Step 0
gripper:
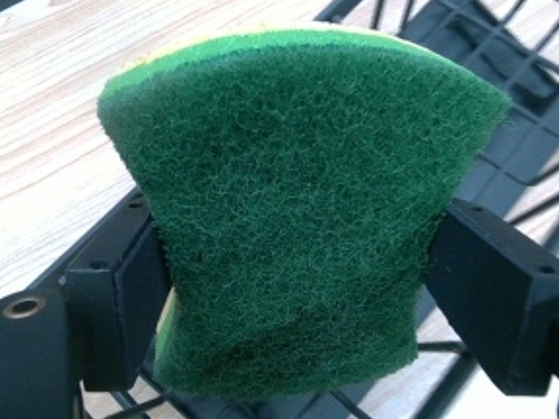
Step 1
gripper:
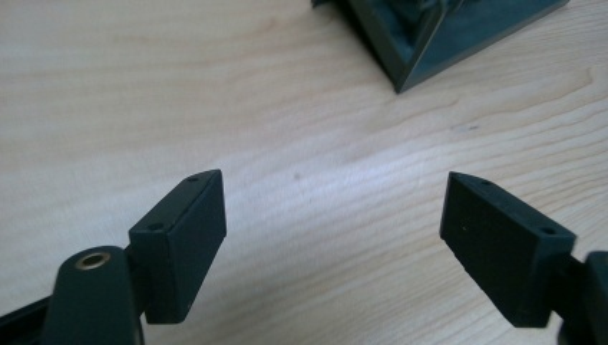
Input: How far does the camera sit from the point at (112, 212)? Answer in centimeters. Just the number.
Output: 13.3
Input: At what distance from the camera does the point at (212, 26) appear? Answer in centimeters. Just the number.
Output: 19.6
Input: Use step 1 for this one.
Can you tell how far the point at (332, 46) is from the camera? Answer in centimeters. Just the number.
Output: 20.5
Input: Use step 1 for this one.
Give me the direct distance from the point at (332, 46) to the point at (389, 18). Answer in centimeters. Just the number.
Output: 4.0
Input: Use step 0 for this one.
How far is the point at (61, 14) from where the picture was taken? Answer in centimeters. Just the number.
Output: 25.6
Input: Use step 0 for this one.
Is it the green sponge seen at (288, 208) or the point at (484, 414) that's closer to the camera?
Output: green sponge seen at (288, 208)
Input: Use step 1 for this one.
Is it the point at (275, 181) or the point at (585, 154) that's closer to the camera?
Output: point at (275, 181)
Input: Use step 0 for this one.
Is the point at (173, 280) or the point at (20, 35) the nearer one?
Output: point at (173, 280)
